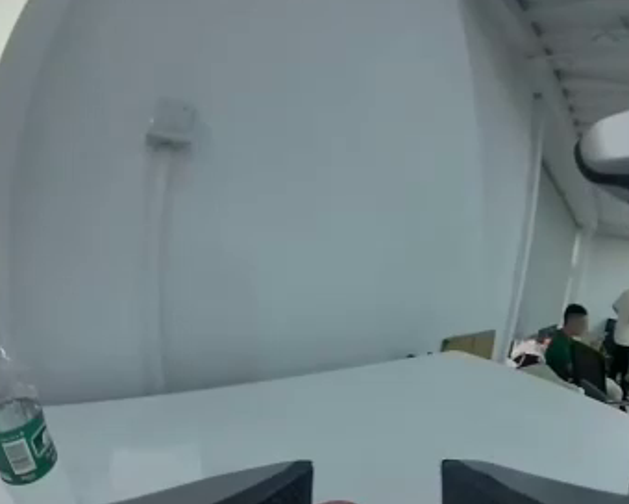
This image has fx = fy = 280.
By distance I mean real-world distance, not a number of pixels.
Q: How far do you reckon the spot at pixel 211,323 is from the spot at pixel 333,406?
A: Approx. 32.8 cm
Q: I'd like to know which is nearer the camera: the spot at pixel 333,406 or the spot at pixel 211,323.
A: The spot at pixel 333,406
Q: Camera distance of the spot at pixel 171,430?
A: Approx. 35.0 cm
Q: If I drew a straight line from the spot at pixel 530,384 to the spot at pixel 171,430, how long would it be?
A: Approx. 81.2 cm
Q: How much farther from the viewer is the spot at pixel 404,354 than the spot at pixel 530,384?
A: Approx. 43.1 cm
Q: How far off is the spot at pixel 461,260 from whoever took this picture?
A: Approx. 114.9 cm
